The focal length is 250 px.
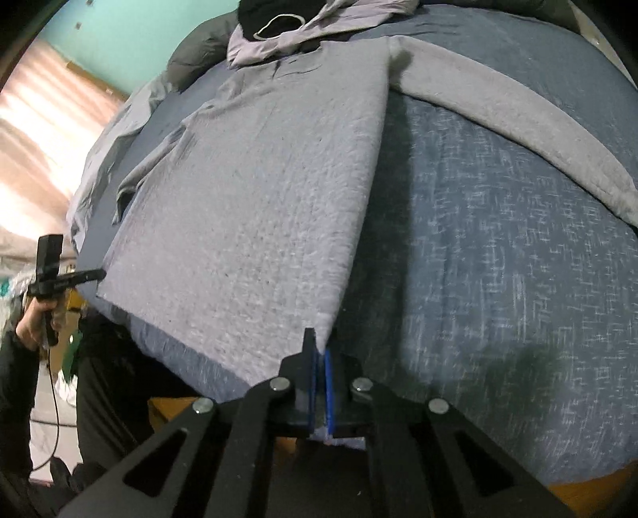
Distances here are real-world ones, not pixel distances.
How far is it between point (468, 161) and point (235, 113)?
16.87 inches

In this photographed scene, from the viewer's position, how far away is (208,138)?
0.394 metres

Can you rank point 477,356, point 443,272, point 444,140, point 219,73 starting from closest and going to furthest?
point 477,356 < point 443,272 < point 444,140 < point 219,73

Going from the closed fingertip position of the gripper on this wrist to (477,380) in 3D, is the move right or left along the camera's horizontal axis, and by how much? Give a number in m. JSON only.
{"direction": "right", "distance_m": 0.120}

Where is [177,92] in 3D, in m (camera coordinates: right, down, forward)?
(-0.701, -0.917, 0.831)

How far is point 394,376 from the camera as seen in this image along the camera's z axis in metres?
0.173

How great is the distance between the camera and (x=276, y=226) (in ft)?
0.782

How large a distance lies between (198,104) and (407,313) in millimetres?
865

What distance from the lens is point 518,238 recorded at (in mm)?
157

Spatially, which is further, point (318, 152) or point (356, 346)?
point (318, 152)

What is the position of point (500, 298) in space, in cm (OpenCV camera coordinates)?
(14.6, 2.0, 15.2)

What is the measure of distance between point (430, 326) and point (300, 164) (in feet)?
0.721

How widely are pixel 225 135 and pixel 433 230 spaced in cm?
38.5

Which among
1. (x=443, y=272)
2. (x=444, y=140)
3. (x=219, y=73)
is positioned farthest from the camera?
(x=219, y=73)

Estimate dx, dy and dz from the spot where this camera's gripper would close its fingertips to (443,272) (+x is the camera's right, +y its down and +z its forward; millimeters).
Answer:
(105, -37, 55)

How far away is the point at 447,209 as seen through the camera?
0.657ft

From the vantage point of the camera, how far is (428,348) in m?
0.169

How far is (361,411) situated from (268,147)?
13.18 inches

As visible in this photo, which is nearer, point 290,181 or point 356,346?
point 356,346

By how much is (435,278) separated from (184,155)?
0.493 meters

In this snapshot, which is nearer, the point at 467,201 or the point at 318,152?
the point at 467,201

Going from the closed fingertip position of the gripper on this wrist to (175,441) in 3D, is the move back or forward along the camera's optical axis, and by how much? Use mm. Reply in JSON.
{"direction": "back", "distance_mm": 77}

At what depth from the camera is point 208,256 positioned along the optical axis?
0.848ft

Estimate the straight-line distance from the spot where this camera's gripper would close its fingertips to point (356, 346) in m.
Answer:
0.078

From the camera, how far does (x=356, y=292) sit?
214 millimetres

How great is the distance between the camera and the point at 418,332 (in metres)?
0.178

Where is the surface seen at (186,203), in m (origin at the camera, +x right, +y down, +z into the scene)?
(-0.199, -0.107, 0.327)
